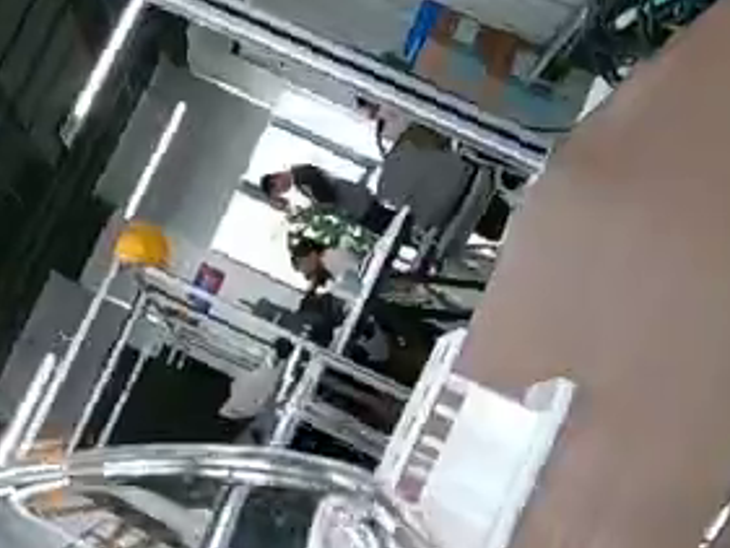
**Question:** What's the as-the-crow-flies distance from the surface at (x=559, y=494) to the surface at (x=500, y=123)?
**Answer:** 738 millimetres

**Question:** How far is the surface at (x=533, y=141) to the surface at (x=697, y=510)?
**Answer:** 892 millimetres

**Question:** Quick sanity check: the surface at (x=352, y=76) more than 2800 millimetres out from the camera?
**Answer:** No

